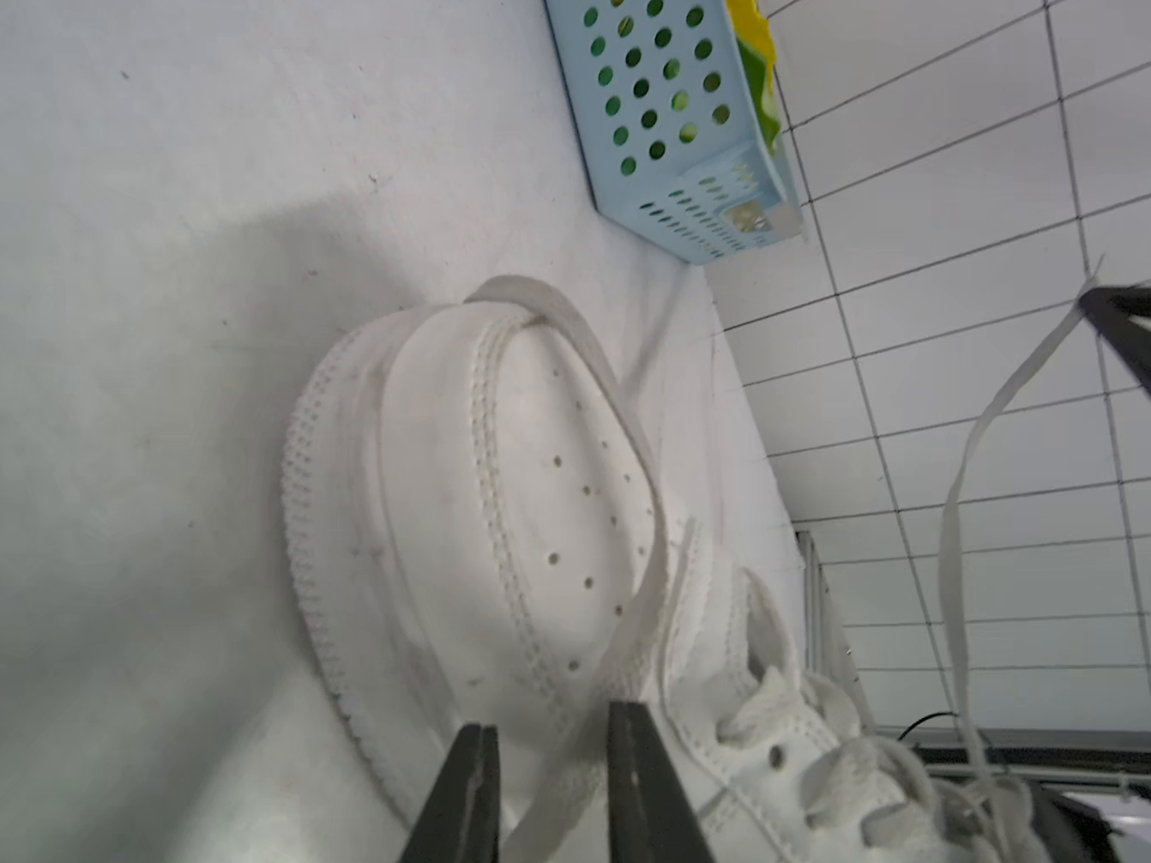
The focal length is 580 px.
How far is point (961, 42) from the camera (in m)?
0.411
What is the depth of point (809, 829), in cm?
11.9
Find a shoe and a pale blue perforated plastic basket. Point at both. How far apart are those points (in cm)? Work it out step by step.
Shoe: at (512, 588), depth ≈ 8.8 cm
Pale blue perforated plastic basket: at (689, 180), depth ≈ 27.0 cm
Difference across the image ≈ 15.1 cm
Depth difference = 27.0 - 8.8 = 18.2 cm
Straight-line distance = √(difference across the image² + depth difference²) = √(15.1² + 18.2²) = 23.6 cm
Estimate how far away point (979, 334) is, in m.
0.482
